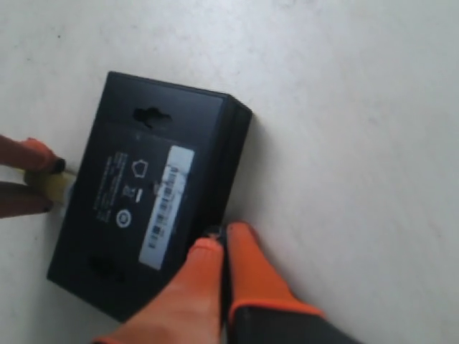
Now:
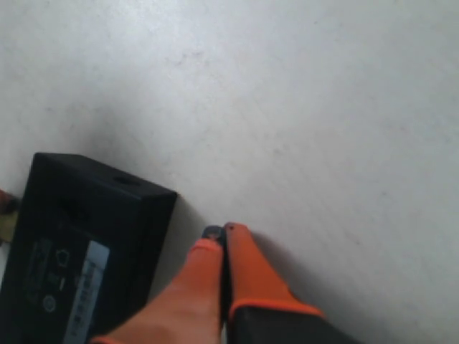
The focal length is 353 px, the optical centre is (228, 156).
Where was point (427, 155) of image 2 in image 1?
out of view
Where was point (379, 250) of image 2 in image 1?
out of view
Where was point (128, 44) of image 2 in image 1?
out of view
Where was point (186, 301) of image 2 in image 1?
on the gripper
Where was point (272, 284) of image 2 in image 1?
on the gripper
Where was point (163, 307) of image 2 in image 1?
on the gripper
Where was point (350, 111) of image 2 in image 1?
out of view
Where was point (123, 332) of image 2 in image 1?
on the gripper
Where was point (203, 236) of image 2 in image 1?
on the gripper
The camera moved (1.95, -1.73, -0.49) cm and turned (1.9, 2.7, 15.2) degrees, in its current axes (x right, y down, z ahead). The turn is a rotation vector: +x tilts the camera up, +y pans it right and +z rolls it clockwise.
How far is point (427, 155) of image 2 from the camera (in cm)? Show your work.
Match in image 1: out of view, so can't triangulate
Depth: about 10.2 cm
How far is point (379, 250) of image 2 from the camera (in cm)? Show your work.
Match in image 1: out of view, so can't triangulate
Depth: about 10.7 cm
